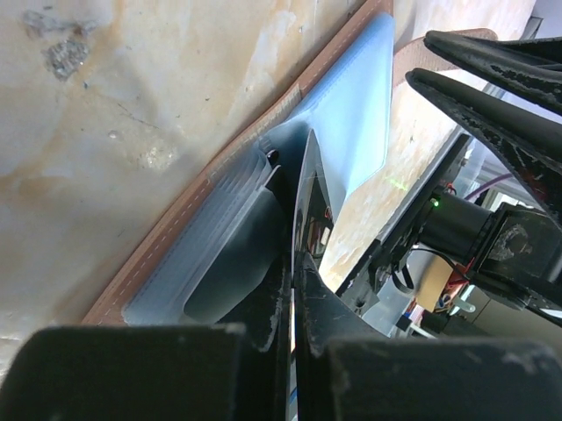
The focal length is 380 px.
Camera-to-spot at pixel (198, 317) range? Around 118 millimeters.
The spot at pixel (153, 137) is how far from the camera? Around 94 millimeters.
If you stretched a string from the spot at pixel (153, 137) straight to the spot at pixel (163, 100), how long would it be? Around 9 millimeters.
